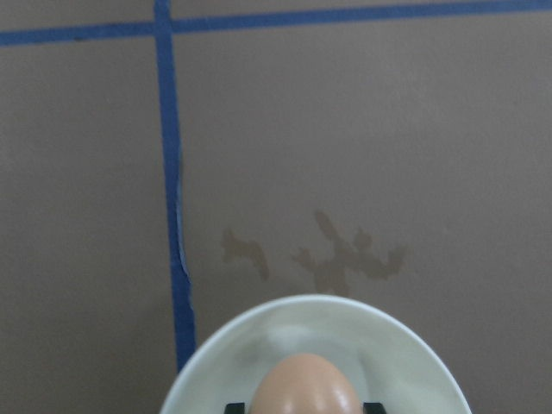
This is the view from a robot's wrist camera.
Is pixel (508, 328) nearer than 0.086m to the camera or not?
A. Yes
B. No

B. No

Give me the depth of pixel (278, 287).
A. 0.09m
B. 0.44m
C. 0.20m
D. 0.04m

C. 0.20m

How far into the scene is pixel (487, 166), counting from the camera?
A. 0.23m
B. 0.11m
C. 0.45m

A. 0.23m

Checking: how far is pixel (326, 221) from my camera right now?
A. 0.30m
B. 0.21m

B. 0.21m

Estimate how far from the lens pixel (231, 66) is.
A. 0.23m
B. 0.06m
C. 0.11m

A. 0.23m

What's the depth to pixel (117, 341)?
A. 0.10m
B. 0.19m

B. 0.19m

